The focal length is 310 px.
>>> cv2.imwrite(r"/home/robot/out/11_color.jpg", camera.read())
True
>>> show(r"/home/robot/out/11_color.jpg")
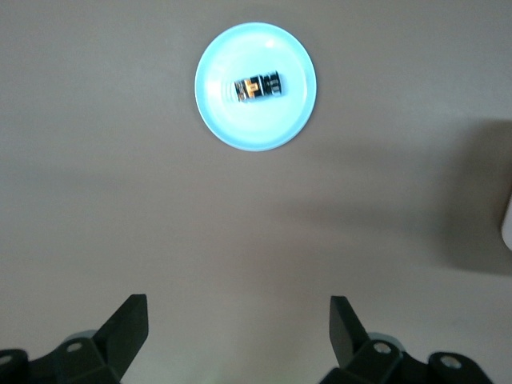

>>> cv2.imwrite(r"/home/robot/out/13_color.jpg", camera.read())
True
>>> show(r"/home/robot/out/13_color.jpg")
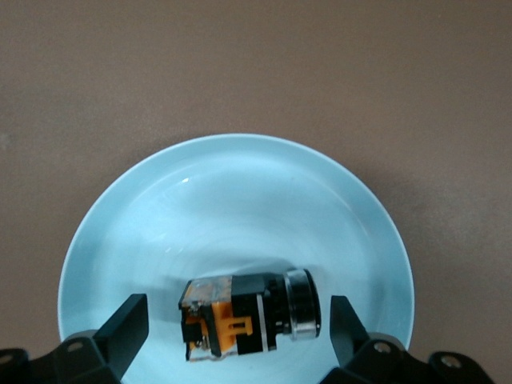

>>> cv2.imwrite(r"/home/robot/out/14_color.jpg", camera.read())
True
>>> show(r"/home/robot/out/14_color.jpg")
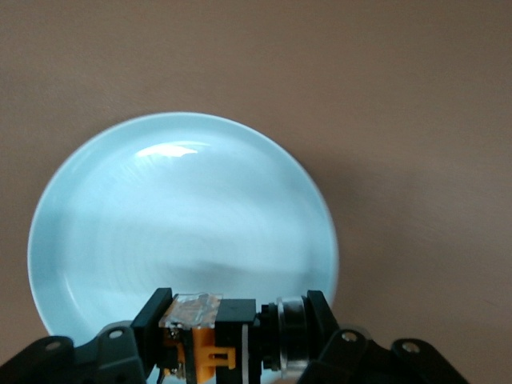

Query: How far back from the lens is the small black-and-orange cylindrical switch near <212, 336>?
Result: 12.6 cm.
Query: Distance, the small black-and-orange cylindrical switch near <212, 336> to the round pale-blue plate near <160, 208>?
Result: Approximately 9.6 cm.
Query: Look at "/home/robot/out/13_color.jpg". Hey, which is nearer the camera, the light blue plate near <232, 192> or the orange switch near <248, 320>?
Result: It looks like the orange switch is nearer.
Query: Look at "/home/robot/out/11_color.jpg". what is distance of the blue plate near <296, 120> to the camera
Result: Maybe 48.8 cm.
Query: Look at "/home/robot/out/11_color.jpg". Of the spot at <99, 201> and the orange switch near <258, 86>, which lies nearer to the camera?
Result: That would be the orange switch near <258, 86>.
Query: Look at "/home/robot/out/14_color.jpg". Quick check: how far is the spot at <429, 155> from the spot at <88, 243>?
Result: It comes to 23.1 cm.
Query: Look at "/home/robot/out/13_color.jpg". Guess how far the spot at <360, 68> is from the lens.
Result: 17.5 cm.
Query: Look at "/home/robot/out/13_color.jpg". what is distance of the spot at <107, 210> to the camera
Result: 16.1 cm.
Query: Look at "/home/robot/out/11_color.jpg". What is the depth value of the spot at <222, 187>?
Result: 53.3 cm or so.
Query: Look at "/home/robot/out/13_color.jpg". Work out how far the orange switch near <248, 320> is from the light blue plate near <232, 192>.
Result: approx 6.6 cm
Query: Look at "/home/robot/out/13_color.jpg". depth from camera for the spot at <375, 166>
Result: The depth is 18.0 cm.
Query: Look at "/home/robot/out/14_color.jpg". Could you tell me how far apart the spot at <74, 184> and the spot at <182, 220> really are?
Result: Around 6.7 cm, point to point.
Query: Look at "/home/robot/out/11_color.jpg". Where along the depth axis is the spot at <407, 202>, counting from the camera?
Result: I'd say 51.8 cm.
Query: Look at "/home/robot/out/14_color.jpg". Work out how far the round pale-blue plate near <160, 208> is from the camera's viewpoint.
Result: Maybe 19.6 cm.
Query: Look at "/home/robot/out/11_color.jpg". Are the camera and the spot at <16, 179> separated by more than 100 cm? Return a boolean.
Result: false
